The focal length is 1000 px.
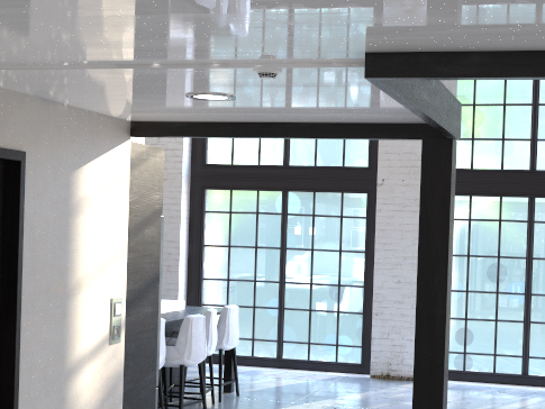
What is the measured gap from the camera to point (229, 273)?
12606mm

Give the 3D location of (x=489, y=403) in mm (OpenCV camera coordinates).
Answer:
(2223, 2044, 10016)

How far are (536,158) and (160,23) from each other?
917 cm

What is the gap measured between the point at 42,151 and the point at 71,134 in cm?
29

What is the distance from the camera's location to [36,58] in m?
3.70

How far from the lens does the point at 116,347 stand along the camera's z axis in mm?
5600

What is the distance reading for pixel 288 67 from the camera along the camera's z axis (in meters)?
3.54

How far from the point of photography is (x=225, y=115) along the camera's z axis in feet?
17.1

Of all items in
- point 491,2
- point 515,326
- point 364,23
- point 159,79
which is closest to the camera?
point 491,2

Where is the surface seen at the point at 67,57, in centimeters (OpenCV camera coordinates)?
(-72, -52, 364)

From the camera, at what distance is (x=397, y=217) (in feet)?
38.2

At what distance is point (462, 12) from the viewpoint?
2622 mm

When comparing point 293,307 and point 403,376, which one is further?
point 293,307

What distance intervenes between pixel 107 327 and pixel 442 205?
1944mm

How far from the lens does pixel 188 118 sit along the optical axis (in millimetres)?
5446

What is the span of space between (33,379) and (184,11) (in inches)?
102

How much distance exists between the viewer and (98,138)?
5365mm

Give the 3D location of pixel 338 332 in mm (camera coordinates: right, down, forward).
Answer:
(813, 1563, 12131)

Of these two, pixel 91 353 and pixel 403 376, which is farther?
pixel 403 376

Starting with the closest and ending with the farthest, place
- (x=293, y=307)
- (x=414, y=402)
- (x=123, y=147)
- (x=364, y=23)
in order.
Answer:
1. (x=364, y=23)
2. (x=414, y=402)
3. (x=123, y=147)
4. (x=293, y=307)

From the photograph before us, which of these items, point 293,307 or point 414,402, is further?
point 293,307

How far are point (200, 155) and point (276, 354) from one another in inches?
106

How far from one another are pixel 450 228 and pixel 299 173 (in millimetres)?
7318
